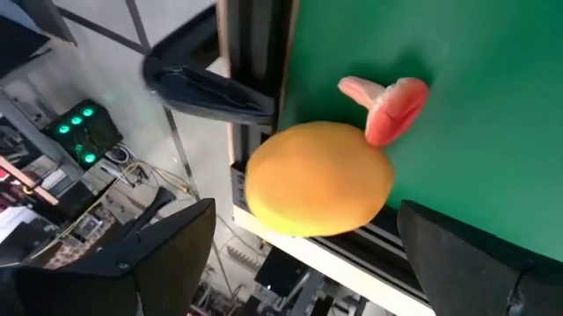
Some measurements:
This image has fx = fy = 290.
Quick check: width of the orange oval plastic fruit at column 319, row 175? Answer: The real-world width of the orange oval plastic fruit at column 319, row 175 is close to 6.7 cm.
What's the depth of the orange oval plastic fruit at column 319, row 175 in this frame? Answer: The orange oval plastic fruit at column 319, row 175 is at a depth of 11.6 cm.
